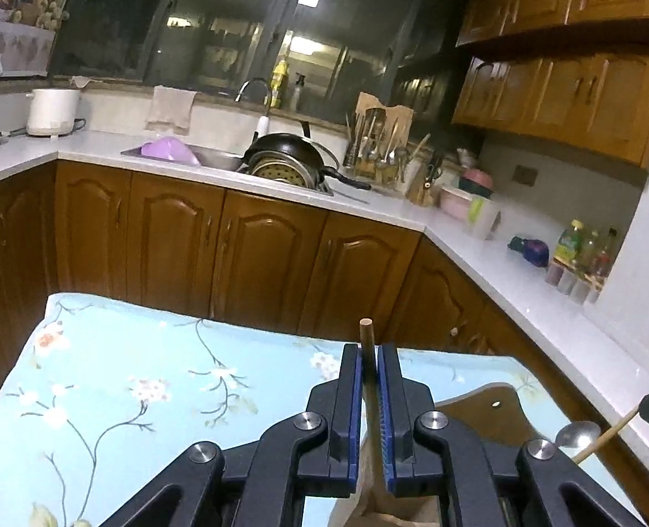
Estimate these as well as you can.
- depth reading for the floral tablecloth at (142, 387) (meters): 0.272
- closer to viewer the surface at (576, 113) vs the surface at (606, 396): surface at (606, 396)
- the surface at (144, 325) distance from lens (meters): 0.341
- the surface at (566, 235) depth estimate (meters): 1.065
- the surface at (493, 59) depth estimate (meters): 1.415
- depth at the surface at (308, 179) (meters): 1.147
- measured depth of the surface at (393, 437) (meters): 0.071
